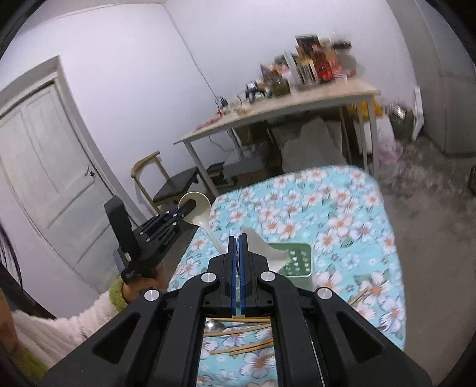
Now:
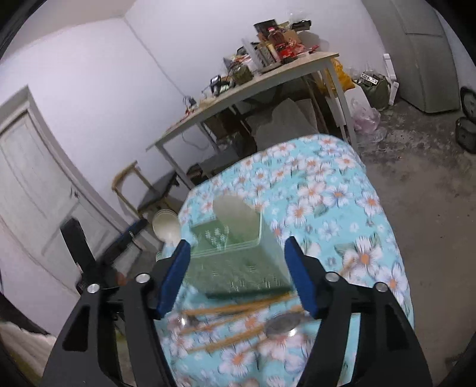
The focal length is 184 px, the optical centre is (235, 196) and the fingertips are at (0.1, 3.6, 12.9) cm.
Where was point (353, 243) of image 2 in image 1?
[369, 275]
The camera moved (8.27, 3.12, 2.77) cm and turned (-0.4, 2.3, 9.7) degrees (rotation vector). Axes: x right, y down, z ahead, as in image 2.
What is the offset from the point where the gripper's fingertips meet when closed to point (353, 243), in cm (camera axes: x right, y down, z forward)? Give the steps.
In image 1: (369, 275)
Lens distortion: too large to triangulate
Depth ≈ 25.1 cm
Right of the camera ≈ 19.6 cm
Down from the camera ≈ 7.8 cm
Offset = (right, down, depth) - fingertips = (19.6, 7.8, 25.1) - (0.1, 3.6, 12.9) = (19.5, 4.2, 12.2) cm
Would the fingertips close on that exact spot? no
